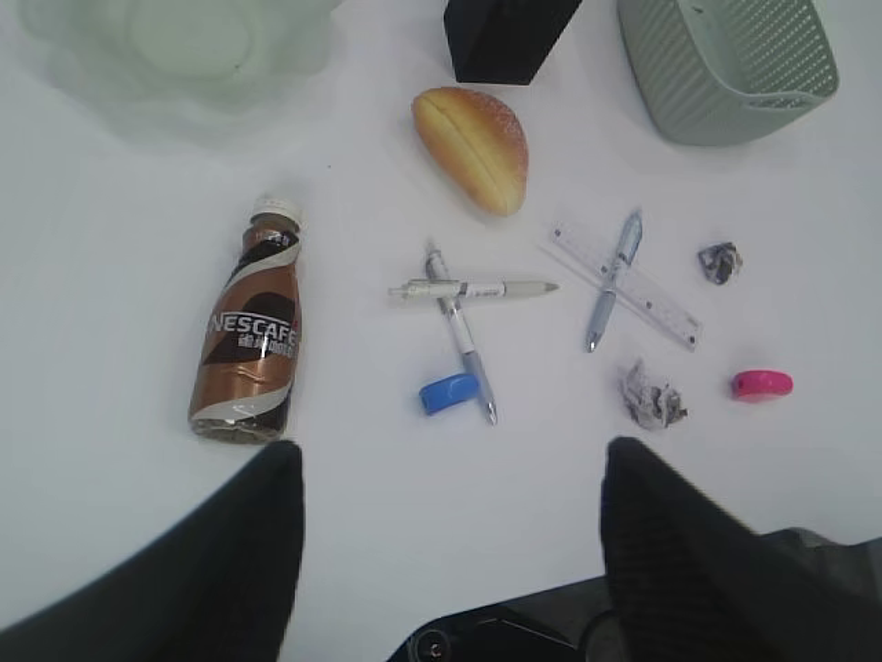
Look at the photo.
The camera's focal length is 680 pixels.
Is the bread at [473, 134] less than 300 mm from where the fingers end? Nope
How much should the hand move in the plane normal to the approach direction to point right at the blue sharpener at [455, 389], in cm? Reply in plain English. To center the blue sharpener at [455, 389] on the tool axis, the gripper moves 0.5 cm right and 14.1 cm down.
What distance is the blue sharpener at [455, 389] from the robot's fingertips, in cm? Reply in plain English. Measured at the fingertips, my distance to the blue sharpener at [455, 389] is 33.5 cm.
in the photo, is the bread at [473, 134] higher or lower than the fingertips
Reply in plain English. In the photo, the bread at [473, 134] appears higher than the fingertips.
